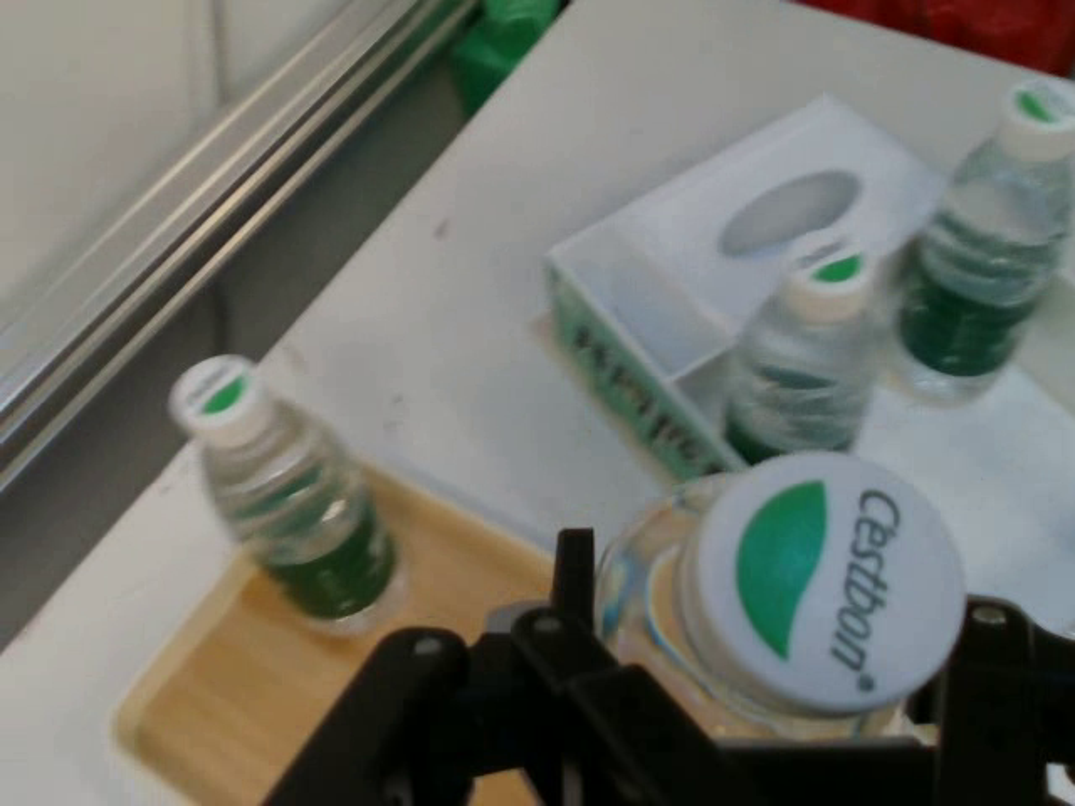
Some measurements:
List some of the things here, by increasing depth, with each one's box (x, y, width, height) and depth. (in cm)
1. wooden tray: [114, 468, 437, 338], 51.1 cm
2. white tissue box: [548, 97, 398, 382], 55.4 cm
3. green plastic object: [452, 0, 107, 114], 86.7 cm

